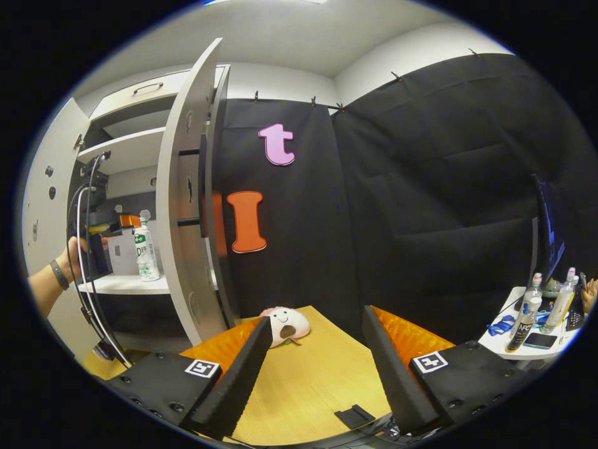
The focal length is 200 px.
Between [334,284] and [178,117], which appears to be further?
[334,284]

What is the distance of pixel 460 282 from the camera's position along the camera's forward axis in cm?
61.1

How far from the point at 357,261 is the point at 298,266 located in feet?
1.09

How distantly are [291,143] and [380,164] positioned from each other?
494 millimetres

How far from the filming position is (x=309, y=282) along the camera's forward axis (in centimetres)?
95.5

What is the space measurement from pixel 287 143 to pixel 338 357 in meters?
1.10

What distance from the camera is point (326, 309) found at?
96.7cm

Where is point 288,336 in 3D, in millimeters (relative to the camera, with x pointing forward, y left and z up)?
(593, 42, -438)

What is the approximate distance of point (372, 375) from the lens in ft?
1.22

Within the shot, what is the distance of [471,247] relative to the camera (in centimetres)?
58.5

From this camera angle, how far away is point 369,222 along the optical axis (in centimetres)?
98.7

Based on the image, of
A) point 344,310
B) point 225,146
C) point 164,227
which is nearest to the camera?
point 164,227

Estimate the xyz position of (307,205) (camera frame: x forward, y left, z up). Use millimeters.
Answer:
(989, -41, 107)

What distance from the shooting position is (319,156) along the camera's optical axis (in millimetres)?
1042

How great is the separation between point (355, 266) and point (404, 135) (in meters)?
0.83

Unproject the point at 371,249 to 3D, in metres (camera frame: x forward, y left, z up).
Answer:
(0.973, -0.373, -0.147)

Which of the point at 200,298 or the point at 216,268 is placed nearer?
the point at 200,298

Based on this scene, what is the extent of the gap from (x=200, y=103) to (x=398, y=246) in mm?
961

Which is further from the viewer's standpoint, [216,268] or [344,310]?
[344,310]

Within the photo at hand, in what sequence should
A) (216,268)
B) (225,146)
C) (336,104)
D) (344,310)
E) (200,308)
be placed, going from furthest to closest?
(336,104)
(344,310)
(225,146)
(216,268)
(200,308)

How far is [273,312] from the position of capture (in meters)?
0.63

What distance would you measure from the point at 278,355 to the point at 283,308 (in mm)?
193

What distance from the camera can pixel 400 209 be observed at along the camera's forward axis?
0.86 meters
